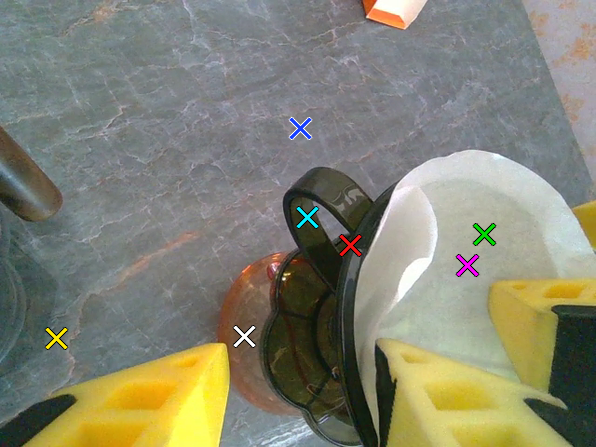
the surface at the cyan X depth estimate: 134mm
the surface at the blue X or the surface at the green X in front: the surface at the green X
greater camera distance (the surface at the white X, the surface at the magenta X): the surface at the white X
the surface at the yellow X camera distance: 199mm
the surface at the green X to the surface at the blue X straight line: 200mm
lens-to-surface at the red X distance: 93mm
